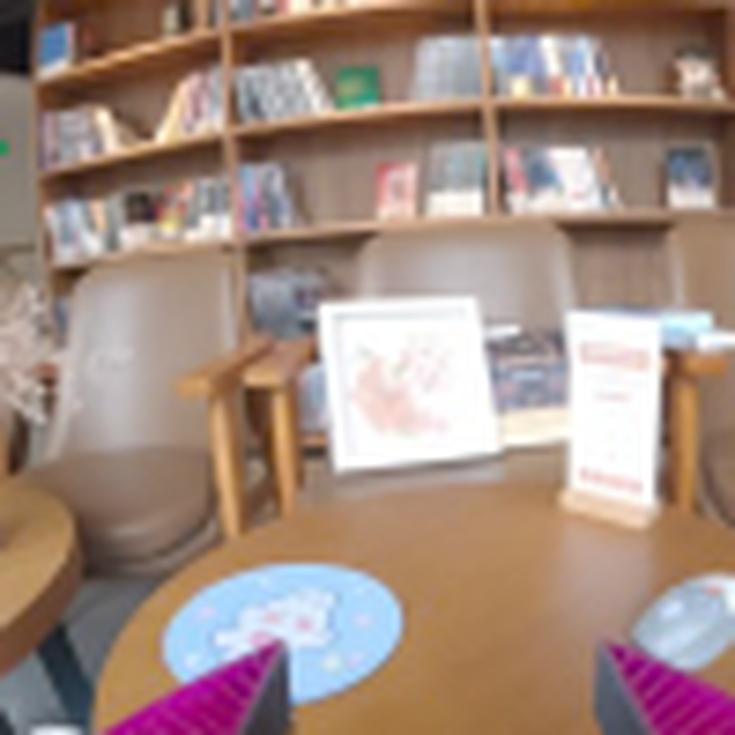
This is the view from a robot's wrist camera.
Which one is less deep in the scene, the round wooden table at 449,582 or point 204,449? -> the round wooden table at 449,582
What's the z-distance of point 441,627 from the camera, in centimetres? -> approximately 49.3 centimetres
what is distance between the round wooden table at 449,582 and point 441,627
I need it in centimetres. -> approximately 6.9 centimetres
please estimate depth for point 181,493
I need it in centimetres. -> approximately 107.7 centimetres
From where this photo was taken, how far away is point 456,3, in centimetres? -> approximately 184.9 centimetres
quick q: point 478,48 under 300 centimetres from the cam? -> yes
